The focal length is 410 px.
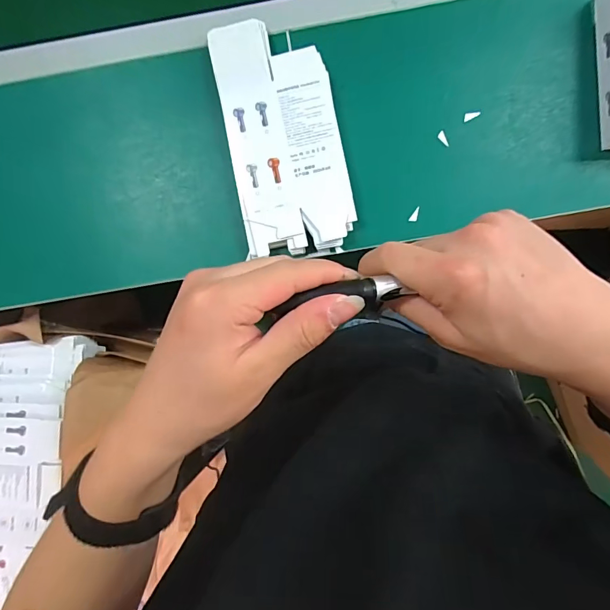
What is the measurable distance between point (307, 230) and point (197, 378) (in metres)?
0.364

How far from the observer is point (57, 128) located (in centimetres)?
58.6

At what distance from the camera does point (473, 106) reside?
1.805 feet

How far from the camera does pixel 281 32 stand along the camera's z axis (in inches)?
21.34

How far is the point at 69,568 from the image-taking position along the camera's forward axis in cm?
26.1

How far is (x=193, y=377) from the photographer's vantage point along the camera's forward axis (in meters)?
0.205

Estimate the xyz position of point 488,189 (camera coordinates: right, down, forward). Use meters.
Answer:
(0.252, -0.159, 0.564)

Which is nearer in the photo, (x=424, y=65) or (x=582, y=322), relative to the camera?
(x=582, y=322)

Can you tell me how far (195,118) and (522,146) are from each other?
1.446ft

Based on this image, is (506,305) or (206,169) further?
(206,169)

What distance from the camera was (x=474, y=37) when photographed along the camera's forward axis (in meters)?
0.539

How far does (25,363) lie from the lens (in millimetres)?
673

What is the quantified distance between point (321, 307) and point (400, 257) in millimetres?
53

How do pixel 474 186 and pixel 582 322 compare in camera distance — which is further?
pixel 474 186

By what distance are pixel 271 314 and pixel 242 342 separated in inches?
0.83

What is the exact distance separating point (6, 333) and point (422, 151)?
2.266ft

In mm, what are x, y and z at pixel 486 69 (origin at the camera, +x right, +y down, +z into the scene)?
(243, -314, 549)

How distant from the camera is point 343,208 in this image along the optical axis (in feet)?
1.747

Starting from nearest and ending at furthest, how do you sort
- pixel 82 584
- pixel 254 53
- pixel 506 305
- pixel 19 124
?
pixel 506 305 → pixel 82 584 → pixel 254 53 → pixel 19 124

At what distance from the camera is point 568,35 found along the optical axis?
1.794 feet

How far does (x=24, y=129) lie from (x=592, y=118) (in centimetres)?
79.1

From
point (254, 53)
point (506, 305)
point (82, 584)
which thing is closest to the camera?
point (506, 305)

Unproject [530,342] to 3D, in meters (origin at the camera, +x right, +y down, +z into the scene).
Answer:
(0.115, 0.019, 0.209)
